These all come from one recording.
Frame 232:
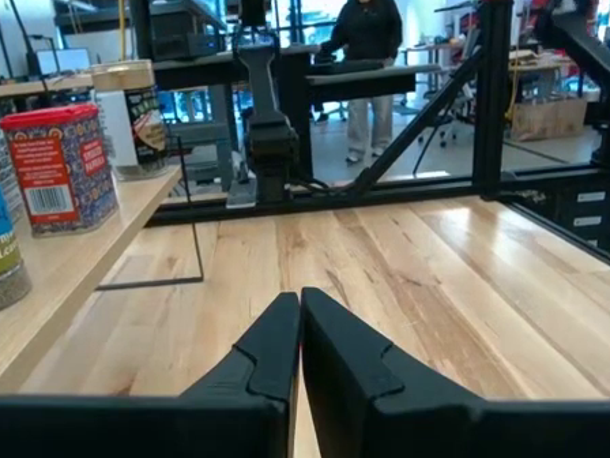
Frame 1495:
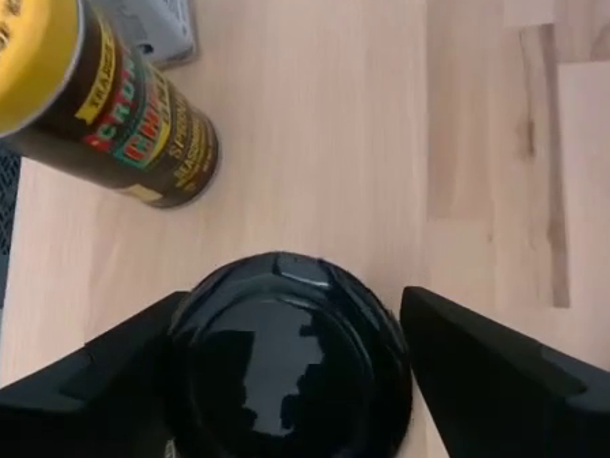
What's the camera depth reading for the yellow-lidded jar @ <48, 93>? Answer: Approx. 98mm
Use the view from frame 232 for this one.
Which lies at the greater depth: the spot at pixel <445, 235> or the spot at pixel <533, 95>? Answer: The spot at pixel <533, 95>
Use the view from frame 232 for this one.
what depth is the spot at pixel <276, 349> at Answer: Approx. 72mm
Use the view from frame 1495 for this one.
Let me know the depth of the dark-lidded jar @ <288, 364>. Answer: Approx. 73mm
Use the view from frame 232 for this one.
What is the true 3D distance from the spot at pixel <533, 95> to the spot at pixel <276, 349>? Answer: Approx. 4777mm
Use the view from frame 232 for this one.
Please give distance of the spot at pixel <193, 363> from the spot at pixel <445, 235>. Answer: Approx. 416mm
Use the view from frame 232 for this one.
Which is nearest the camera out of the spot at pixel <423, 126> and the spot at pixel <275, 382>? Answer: The spot at pixel <275, 382>
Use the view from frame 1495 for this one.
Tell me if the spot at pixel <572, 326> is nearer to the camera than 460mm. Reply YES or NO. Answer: YES
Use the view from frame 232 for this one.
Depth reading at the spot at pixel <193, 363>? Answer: Approx. 381mm
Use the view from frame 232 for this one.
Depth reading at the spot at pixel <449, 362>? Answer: Approx. 365mm
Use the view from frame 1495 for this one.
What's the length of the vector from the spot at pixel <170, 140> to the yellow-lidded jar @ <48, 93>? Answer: Approx. 55mm
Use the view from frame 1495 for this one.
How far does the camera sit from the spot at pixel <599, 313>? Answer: Approx. 294mm
